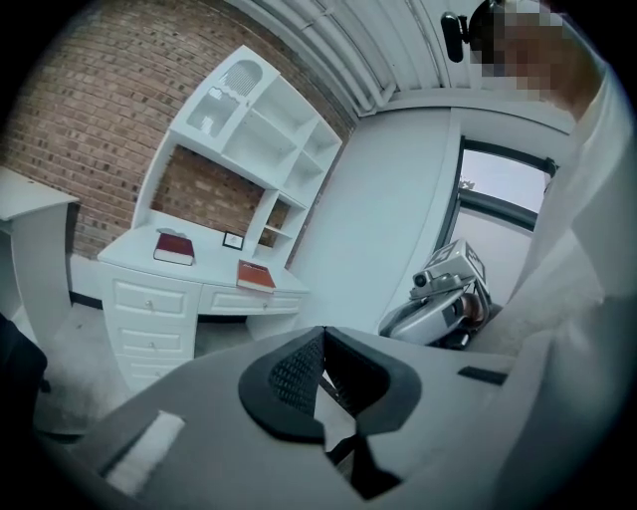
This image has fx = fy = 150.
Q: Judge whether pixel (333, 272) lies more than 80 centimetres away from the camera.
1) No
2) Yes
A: 2) Yes
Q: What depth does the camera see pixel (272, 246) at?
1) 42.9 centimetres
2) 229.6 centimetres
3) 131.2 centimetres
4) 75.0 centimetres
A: 3) 131.2 centimetres
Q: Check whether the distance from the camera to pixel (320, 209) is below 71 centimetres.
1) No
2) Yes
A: 1) No
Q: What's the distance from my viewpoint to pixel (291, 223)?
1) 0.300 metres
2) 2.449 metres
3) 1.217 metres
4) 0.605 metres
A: 3) 1.217 metres
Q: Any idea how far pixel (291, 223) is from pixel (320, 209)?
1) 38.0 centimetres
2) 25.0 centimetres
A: 1) 38.0 centimetres
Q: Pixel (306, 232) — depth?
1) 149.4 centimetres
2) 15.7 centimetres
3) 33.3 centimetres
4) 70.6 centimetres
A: 1) 149.4 centimetres
